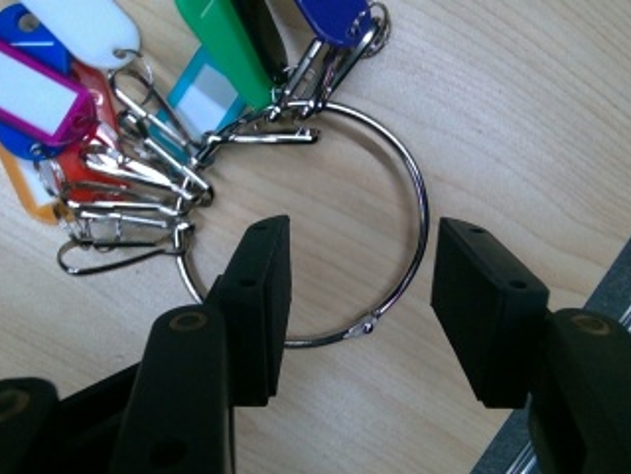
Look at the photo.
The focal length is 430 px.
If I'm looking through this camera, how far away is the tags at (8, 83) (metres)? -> Roughly 0.127 m.
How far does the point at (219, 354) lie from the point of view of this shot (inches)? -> Roughly 2.5 in.
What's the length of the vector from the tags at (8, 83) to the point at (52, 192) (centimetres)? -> Roughly 3.3 cm.
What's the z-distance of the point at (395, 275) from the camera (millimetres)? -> Roughly 158 mm.
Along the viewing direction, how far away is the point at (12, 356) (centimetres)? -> Roughly 15.1 cm.
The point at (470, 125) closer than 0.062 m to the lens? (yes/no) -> No.
